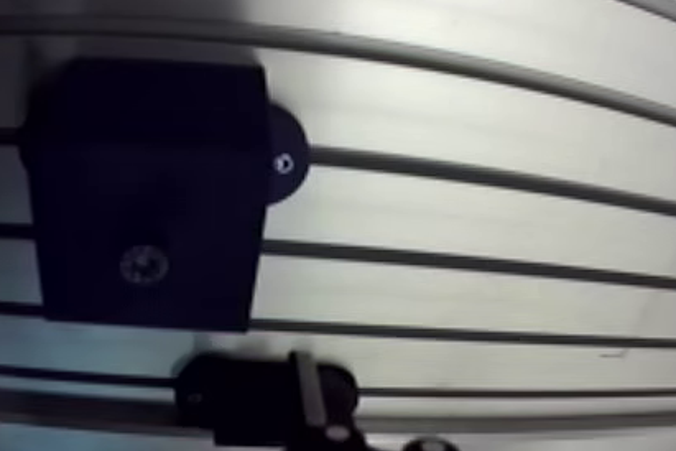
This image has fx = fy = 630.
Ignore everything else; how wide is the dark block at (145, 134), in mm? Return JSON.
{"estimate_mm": 74}
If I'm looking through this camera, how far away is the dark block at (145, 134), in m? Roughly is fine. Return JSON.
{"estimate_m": 0.18}
